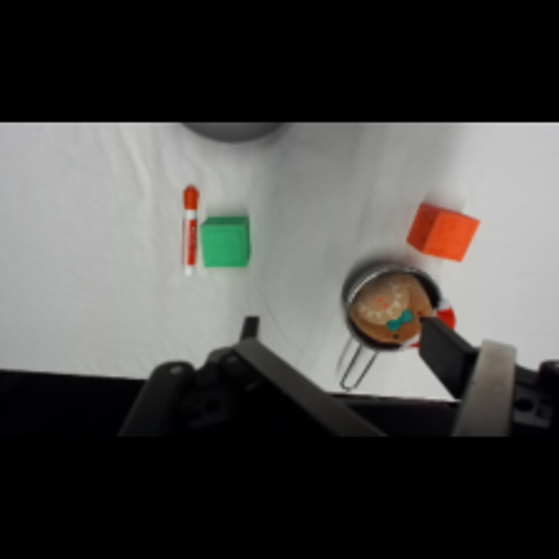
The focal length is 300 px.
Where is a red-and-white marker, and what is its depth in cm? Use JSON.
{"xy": [190, 195], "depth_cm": 38.9}
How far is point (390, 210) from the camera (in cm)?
41.1
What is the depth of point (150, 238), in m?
0.421
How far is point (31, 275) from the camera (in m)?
0.440
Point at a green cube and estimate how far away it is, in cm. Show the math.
Location: (225, 240)
Endpoints: (203, 242), (248, 242)
Size in the image = 248 - 203 = 45 px
Actual size ≈ 5.5 cm
Depth = focal length * actual size / size in the image = 300 * 5.5 / 45 = 36.7 cm
